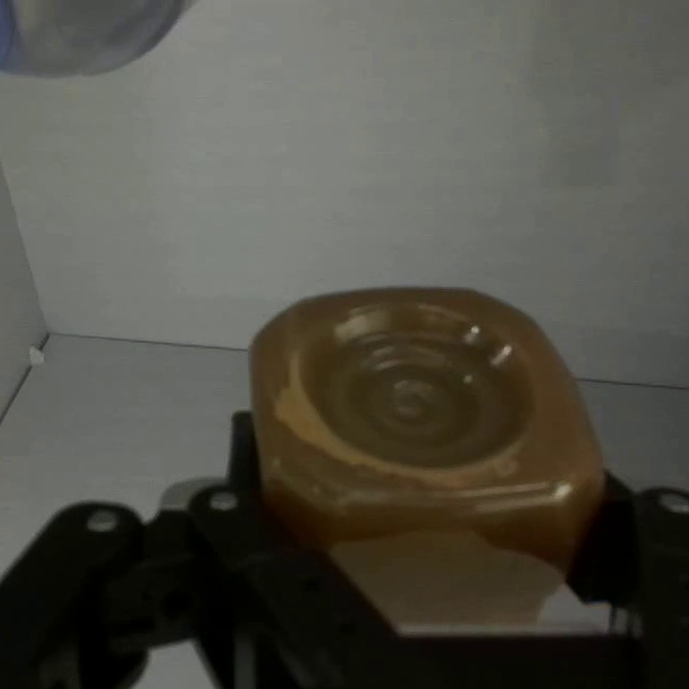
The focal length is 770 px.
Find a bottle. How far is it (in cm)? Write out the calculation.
Location: (433, 462)
Edge pixels: (260, 466), (599, 449)
Apparent span = √((599 − 260)² + (466 − 449)²) = 339 px
Real span ≈ 5.5 cm
Depth = focal length × real span / apparent span = 770 × 5.5 / 339 = 12.5 cm
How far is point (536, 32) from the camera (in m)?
0.398
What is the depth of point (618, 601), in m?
0.111
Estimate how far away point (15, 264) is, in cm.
54.1
